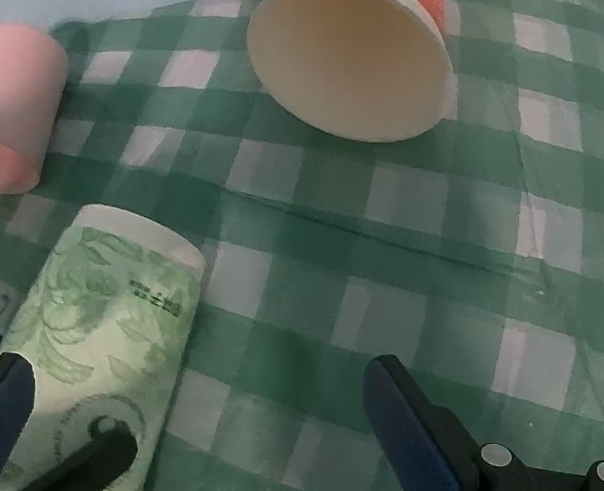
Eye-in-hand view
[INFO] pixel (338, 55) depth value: 17 cm.
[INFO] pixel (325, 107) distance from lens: 20 cm.
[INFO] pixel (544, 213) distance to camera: 18 cm.
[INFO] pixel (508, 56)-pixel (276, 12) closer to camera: Pixel (276, 12).
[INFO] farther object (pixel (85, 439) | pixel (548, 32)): Pixel (548, 32).
